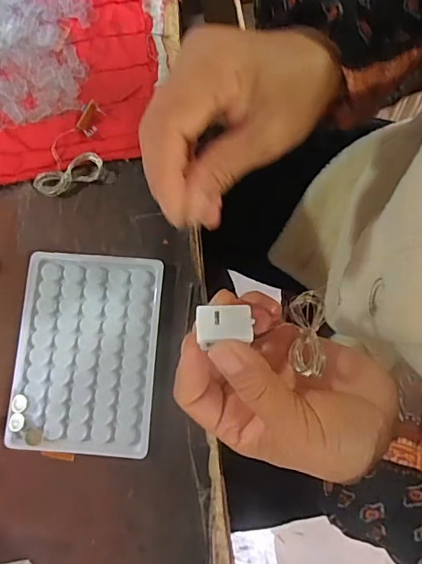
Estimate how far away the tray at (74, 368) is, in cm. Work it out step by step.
Opposite edges: (93, 255), (75, 455)
Real size ≈ 13.8 cm
Apparent size = √((93 − 75)² + (455 − 255)²) = 201 px
Focal length ≈ 460 px
Distance from the camera = focal length × real size ÷ apparent size = 460 × 13.8 ÷ 201 = 31.6 cm
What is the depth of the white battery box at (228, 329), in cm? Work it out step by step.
Opposite edges: (194, 326), (254, 326)
Real size ≈ 2.9 cm
Apparent size = 254 − 194 = 60 px
Distance from the camera = focal length × real size ÷ apparent size = 460 × 2.9 ÷ 60 = 22.2 cm
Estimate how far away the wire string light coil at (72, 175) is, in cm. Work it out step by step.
Opposite edges: (36, 191), (103, 161)
Real size ≈ 5.4 cm
Apparent size = √((103 − 36)² + (191 − 161)²) = 73 px
Distance from the camera = focal length × real size ÷ apparent size = 460 × 5.4 ÷ 73 = 34.0 cm
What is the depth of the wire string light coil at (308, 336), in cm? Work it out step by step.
Opposite edges: (305, 291), (307, 378)
Real size ≈ 4.6 cm
Apparent size = √((307 − 305)² + (378 − 291)²) = 87 px
Distance from the camera = focal length × real size ÷ apparent size = 460 × 4.6 ÷ 87 = 24.3 cm
